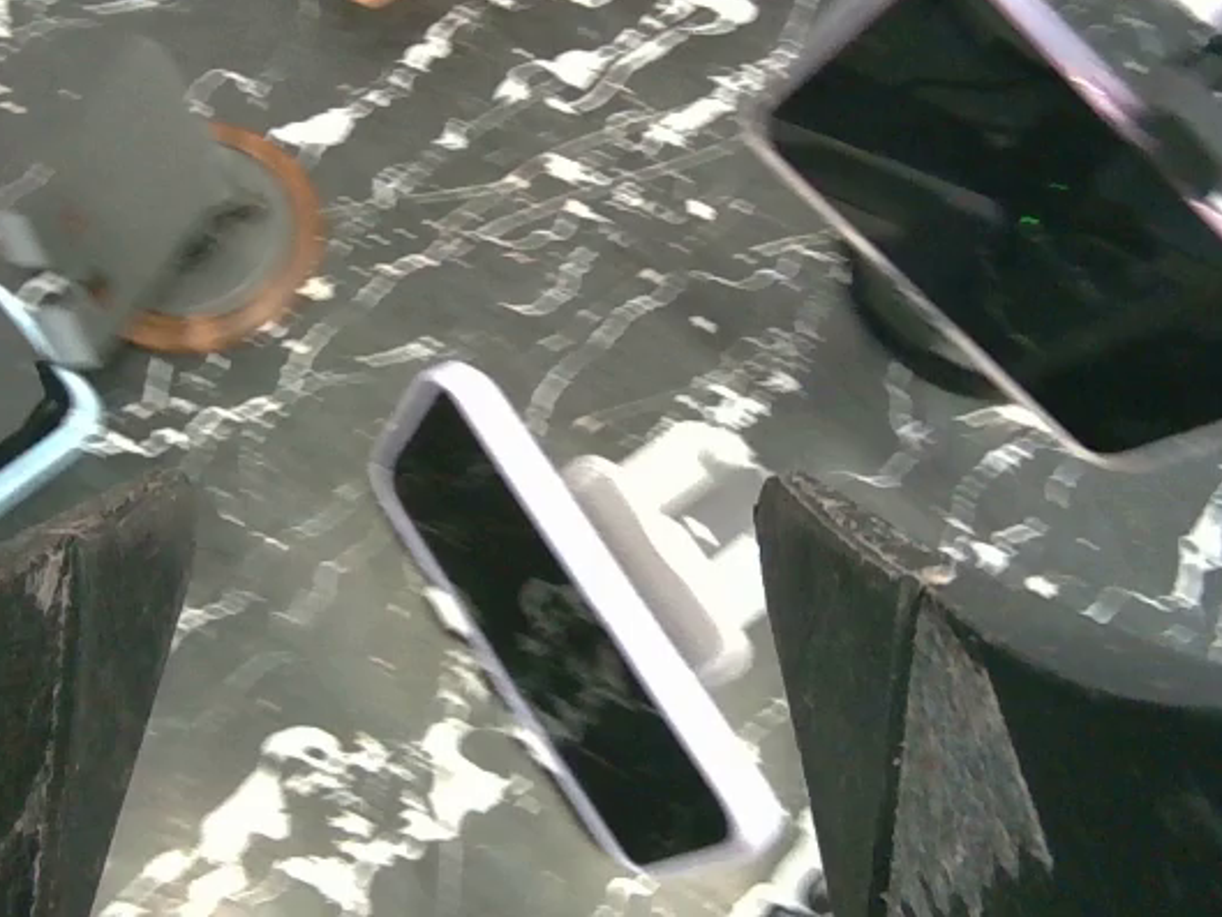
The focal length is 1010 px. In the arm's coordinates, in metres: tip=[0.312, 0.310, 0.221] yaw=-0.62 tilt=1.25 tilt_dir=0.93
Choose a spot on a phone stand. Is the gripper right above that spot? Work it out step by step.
Phone stand: pixel (696, 500)
Spot straight below the gripper: (454, 644)
Offset right in the image: about 0.082 m
Offset up in the image: about 0.046 m
Image right, in the arm's axes = (cos(yaw), sin(yaw)) = (cos(-0.62), sin(-0.62)) = (0.814, -0.581)
Image up, in the arm's axes = (-sin(yaw), cos(yaw)) = (0.581, 0.814)
Move = offset right * image right + offset up * image up = 0.082 * (0.814, -0.581) + 0.046 * (0.581, 0.814) = (0.093, -0.010) m
Goal = tip + move = (0.312, 0.310) + (0.093, -0.010) = (0.405, 0.300) m
Length of the move = sqrt(0.093^2 + (-0.010)^2) = 0.094 m
Lined up (within 0.02 m)? 0.094 >= 0.02, so no
